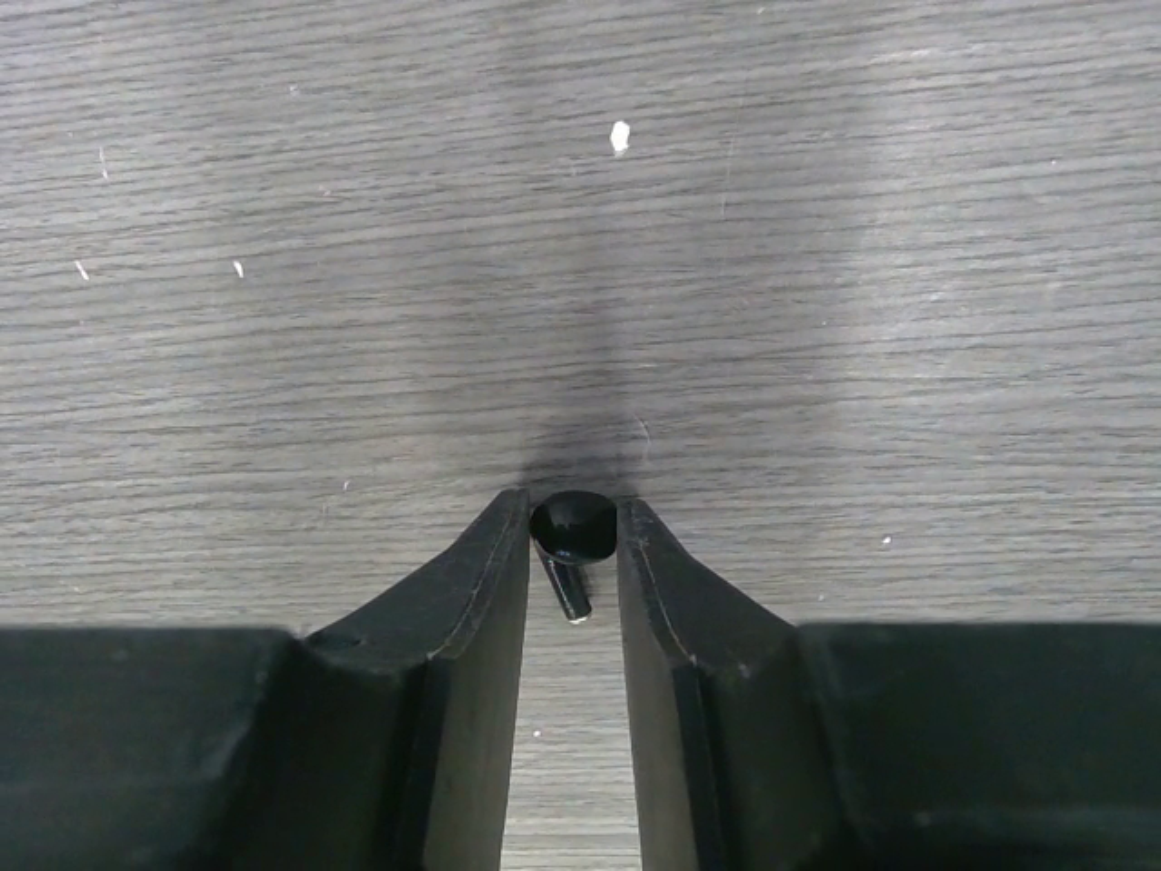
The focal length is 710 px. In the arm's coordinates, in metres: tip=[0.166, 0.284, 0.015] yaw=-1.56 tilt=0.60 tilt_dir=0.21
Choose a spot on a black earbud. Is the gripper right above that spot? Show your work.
Black earbud: pixel (574, 521)
Spot straight below the gripper: (570, 520)
Gap right in the picture ≈ 0.002 m
Gap up in the picture ≈ 0.001 m
Picture right, in the arm's axes = (cos(yaw), sin(yaw)) = (cos(-1.56), sin(-1.56)) = (0.011, -1.000)
Picture up, in the arm's axes = (-sin(yaw), cos(yaw)) = (1.000, 0.011)
Move = gap right · picture right + gap up · picture up = 0.002 · (0.011, -1.000) + 0.001 · (1.000, 0.011) = (0.001, -0.002) m
Target = tip + move = (0.166, 0.284) + (0.001, -0.002) = (0.167, 0.282) m
Distance to move = √(0.001² + (-0.002)²) = 0.002 m
Lined up (within 0.02 m)? 0.002 < 0.02, so yes
